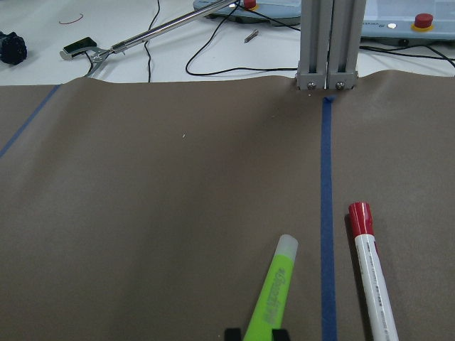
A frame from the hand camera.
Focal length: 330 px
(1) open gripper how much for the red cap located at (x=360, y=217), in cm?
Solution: 1.6
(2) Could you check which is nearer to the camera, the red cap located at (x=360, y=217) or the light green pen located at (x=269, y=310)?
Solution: light green pen
